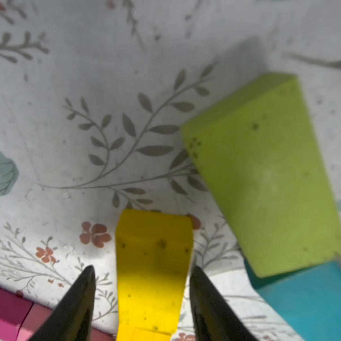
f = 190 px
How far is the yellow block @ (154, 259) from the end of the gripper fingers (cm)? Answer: Approximately 2.7 centimeters
